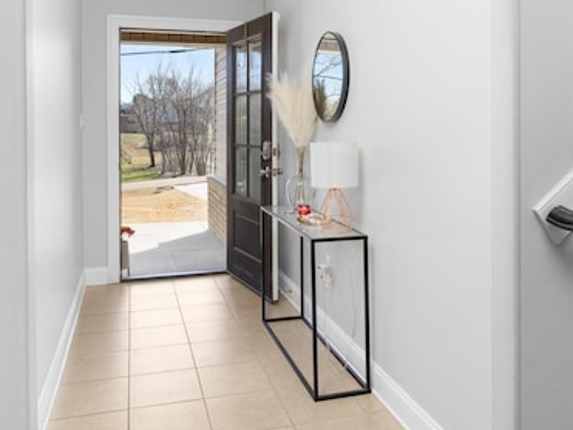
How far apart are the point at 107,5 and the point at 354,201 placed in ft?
10.1

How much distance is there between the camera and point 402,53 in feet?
8.91

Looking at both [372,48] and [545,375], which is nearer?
[545,375]

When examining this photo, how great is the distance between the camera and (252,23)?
192 inches

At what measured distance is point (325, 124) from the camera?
390cm

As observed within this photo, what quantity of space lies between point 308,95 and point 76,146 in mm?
1978

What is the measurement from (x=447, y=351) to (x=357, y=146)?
124 centimetres

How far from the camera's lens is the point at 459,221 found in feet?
7.44

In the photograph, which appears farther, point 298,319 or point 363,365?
point 298,319

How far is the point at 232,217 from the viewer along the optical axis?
561cm

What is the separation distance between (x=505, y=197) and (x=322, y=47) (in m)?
2.37

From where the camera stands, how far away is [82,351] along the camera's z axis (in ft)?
12.7

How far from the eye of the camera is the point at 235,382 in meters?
3.30

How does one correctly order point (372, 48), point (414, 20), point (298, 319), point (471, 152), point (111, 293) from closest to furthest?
point (471, 152) < point (414, 20) < point (372, 48) < point (298, 319) < point (111, 293)

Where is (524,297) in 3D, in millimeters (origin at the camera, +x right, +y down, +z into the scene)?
(604, 211, 1631)

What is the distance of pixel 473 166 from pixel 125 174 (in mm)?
7057

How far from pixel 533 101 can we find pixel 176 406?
2.15m

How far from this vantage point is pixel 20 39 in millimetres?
1826

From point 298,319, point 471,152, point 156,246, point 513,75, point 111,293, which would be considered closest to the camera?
point 513,75

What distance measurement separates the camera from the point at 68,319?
13.6 ft

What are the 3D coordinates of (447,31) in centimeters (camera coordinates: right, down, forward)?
(58, -66, 230)

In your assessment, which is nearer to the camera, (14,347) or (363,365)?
(14,347)

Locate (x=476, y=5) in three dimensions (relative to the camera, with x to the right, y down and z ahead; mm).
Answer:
(625, -690, 2081)
